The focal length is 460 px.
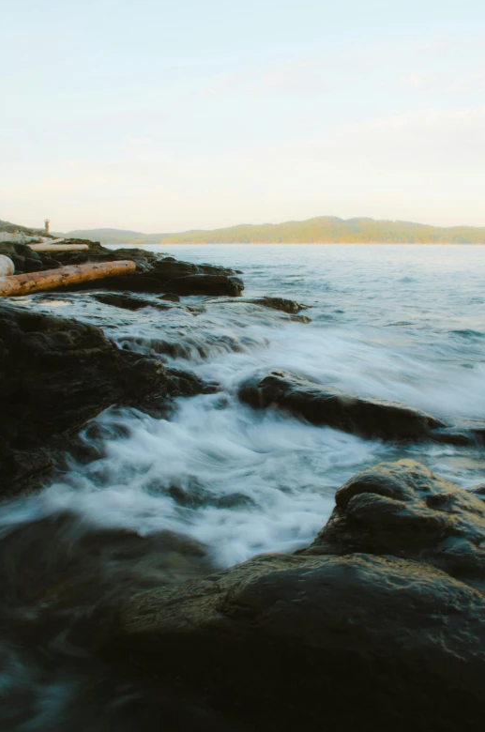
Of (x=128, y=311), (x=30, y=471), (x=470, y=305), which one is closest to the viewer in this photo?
(x=30, y=471)

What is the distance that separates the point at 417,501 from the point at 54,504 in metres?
2.49

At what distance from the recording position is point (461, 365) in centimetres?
794

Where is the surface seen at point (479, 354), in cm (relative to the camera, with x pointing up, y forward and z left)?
(23, 882, -460)

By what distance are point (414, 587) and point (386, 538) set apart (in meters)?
0.43

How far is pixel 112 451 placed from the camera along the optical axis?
161 inches

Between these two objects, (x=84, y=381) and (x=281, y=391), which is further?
(x=281, y=391)

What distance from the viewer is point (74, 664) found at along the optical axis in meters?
2.06

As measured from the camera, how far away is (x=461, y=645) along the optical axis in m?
1.51

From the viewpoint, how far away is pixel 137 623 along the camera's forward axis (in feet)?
6.78

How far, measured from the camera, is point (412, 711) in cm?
142

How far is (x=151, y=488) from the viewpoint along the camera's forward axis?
12.0ft

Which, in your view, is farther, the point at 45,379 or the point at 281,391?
the point at 281,391

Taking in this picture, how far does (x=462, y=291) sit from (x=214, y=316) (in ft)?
47.0

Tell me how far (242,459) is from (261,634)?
2.73 meters

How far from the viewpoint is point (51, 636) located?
2225 millimetres

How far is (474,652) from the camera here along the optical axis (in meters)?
1.48

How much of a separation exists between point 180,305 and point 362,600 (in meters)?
8.99

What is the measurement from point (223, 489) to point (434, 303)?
14243 millimetres

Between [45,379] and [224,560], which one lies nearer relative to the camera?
[224,560]

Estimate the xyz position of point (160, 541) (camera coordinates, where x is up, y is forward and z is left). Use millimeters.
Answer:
(-1152, 3001, 538)

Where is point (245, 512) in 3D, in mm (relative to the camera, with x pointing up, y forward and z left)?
(-1097, 3408, -21)

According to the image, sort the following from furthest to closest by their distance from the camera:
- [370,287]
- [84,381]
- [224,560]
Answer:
1. [370,287]
2. [84,381]
3. [224,560]
